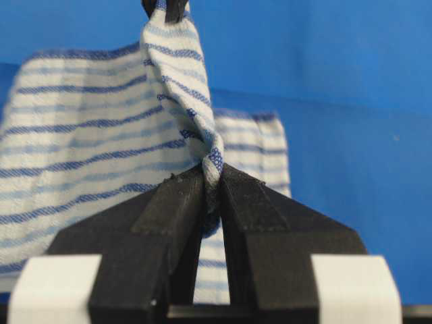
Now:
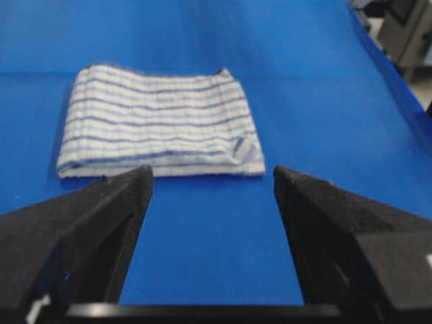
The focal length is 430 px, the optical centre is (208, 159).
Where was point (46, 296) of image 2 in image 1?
on the gripper
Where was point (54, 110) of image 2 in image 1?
out of view
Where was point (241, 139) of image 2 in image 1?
hidden
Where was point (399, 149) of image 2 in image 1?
out of view
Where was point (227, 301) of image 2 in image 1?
out of view
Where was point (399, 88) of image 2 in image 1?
out of view
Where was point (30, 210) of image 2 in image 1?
on the gripper
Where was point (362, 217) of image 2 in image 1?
on the gripper
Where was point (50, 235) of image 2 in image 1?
on the gripper
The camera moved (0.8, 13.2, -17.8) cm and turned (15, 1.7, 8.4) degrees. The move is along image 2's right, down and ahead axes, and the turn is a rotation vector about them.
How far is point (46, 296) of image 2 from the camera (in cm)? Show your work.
Same point in image 1: it moves with the camera, so can't triangulate
Depth ≈ 8.7 cm
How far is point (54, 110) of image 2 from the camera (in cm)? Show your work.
Same point in image 1: out of view, so can't triangulate
Depth ≈ 43.8 cm
